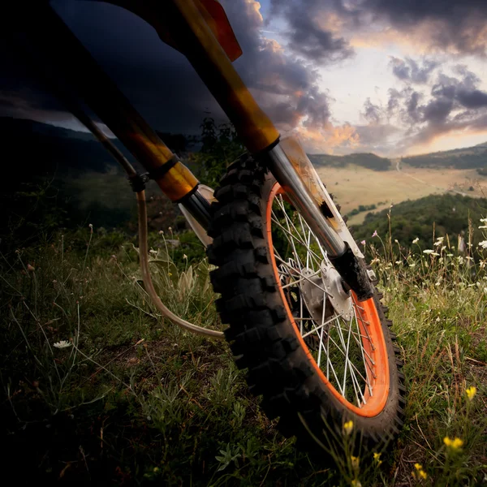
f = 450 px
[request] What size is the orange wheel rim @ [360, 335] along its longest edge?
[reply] 59.8cm end to end.
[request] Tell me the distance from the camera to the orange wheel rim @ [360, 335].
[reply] It's roughly 114.2cm from the lens.
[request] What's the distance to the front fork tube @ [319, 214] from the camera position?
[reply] It's about 91.6cm away.
